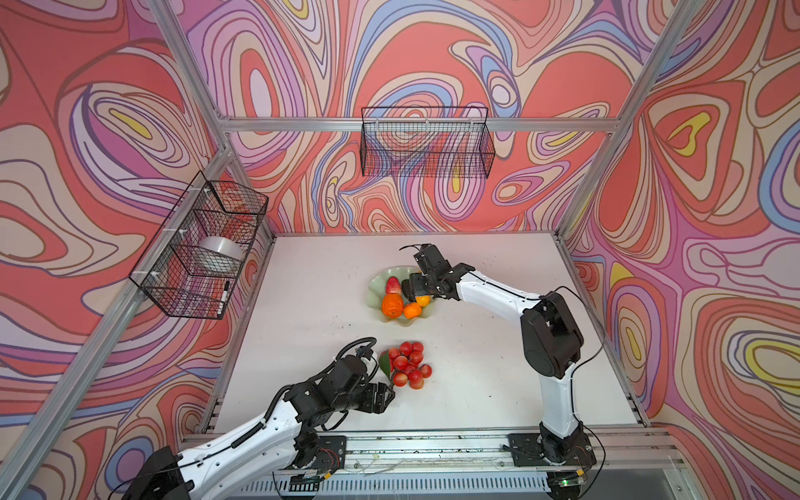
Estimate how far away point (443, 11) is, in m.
0.751
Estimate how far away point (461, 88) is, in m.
0.880
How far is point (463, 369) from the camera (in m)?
0.892
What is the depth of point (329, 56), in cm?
81.4
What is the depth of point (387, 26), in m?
0.769
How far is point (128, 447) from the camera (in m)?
0.610
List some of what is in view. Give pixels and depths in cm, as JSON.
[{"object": "red yellow fake peach", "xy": [393, 286], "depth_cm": 101.9}, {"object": "large orange fake fruit", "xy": [392, 303], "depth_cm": 96.0}, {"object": "small orange tangerine", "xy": [411, 309], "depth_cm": 95.7}, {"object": "silver tape roll", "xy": [216, 249], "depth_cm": 75.8}, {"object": "green circuit board", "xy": [299, 482], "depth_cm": 72.1}]
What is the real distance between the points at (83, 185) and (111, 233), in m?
0.094
